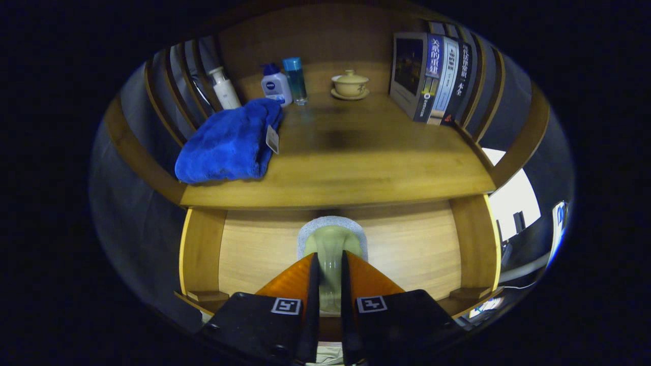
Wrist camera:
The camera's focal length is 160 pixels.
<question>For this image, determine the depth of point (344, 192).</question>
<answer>18.4 centimeters</answer>
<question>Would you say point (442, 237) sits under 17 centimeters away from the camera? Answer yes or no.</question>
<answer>no</answer>
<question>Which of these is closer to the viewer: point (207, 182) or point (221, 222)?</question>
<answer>point (207, 182)</answer>
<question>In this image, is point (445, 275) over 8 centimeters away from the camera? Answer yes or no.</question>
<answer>yes</answer>
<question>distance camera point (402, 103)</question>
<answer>28.4 centimeters</answer>
